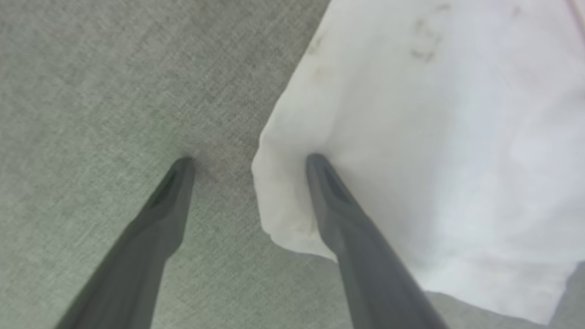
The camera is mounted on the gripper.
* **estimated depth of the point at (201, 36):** 0.081 m
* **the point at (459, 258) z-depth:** 0.114 m
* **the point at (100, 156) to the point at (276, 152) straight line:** 0.063 m
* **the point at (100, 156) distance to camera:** 0.096 m
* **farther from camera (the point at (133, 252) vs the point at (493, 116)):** the point at (493, 116)
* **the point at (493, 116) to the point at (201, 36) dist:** 0.092 m
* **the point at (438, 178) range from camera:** 0.101 m
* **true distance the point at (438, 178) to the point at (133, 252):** 0.095 m
